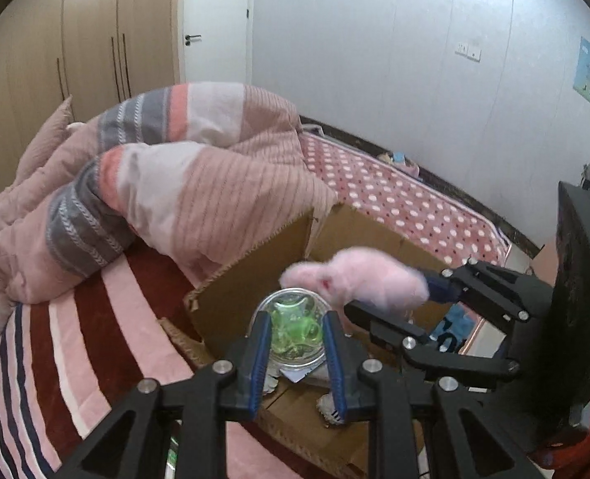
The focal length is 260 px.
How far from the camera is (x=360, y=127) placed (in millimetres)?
1973

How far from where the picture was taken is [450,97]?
4.203 feet

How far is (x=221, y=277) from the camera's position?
0.529ft

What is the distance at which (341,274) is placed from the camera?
0.150 meters

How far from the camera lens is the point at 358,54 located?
5.171 ft

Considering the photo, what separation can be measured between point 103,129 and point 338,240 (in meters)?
0.540

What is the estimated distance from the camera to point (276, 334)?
0.411 ft

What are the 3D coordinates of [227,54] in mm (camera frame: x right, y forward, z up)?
(-731, 2157, 2023)

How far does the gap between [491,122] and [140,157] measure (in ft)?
6.017

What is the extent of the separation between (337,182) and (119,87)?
1.798 meters

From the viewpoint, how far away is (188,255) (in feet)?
1.070

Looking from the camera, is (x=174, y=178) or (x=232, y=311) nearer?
(x=232, y=311)

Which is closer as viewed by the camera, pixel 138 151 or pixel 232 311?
pixel 232 311

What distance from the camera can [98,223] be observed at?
32.7cm

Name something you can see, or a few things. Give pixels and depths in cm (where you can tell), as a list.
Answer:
- open cardboard box (240, 304): 20.3 cm
- pink plush (360, 281): 14.6 cm
- crumpled pink quilt (165, 180): 30.1 cm
- striped blanket (91, 345): 26.9 cm
- clear green squishy toy (296, 331)

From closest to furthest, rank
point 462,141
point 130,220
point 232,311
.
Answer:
point 232,311 → point 130,220 → point 462,141

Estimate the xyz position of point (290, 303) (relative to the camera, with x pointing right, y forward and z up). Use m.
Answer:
(-0.002, 0.130, -0.034)

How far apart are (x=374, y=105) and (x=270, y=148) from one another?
1611 millimetres
